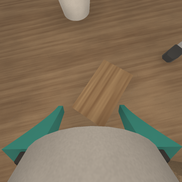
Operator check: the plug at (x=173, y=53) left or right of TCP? right
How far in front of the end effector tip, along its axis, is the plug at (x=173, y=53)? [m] 0.047
